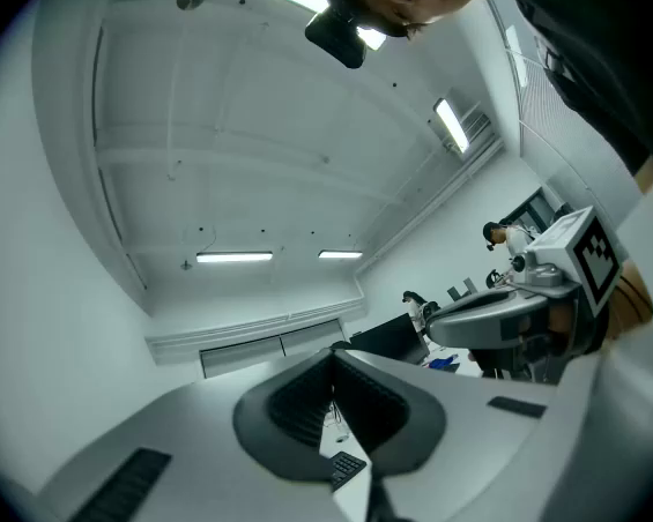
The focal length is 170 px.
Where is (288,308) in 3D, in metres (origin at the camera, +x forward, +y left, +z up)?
(3.758, 0.855, -1.078)

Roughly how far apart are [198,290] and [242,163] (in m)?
2.703

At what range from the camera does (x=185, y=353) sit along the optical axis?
2.563m

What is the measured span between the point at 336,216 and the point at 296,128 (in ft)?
6.337

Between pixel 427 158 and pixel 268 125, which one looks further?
pixel 427 158

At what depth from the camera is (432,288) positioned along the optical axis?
3.370m

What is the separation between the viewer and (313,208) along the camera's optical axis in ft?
10.299

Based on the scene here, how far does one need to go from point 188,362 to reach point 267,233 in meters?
2.983

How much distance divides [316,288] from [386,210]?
8.443 ft

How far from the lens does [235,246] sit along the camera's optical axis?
3.030 metres

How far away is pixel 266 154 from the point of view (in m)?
1.979

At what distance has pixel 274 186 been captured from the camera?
8.124 ft

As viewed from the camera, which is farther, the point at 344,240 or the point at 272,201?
the point at 344,240

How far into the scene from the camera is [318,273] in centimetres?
468.5

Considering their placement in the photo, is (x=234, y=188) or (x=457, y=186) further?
(x=457, y=186)

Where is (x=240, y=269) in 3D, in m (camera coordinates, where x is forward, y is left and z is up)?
(3.509, 1.842, -0.183)

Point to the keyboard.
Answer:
(347,467)

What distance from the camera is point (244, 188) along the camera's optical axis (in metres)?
2.297
